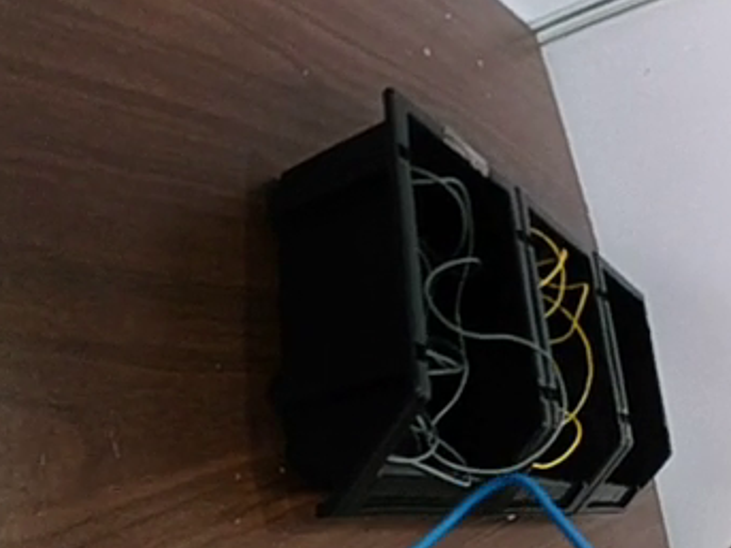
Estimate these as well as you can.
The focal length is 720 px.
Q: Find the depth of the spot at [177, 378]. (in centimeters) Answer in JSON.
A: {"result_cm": 27.1}
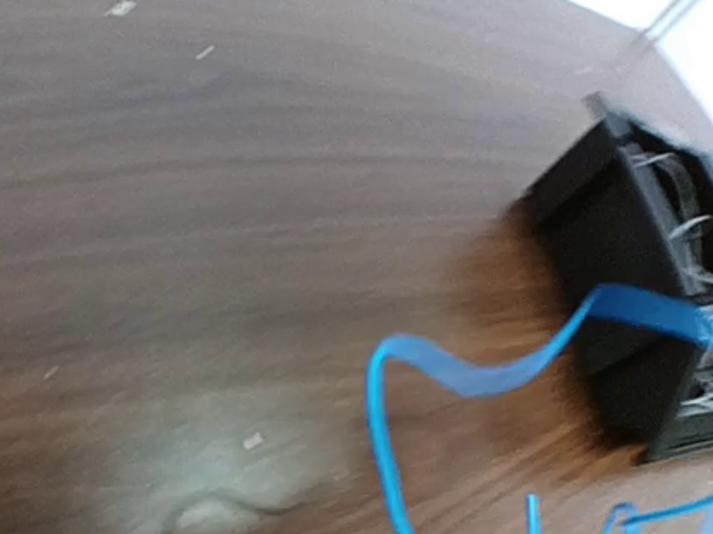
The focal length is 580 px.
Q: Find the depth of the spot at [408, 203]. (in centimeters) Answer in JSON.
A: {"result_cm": 28.4}
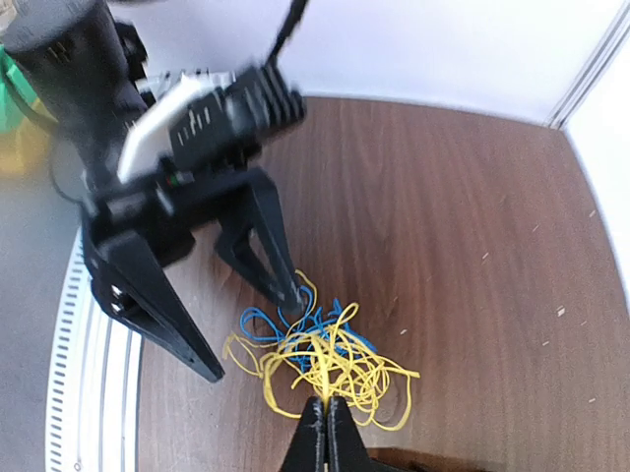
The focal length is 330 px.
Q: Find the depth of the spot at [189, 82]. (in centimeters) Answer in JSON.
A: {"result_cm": 10.3}
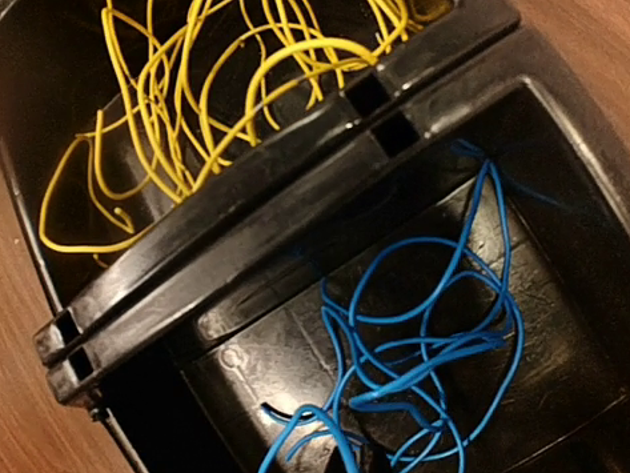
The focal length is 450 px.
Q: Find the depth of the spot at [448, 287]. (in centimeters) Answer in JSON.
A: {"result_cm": 14.8}
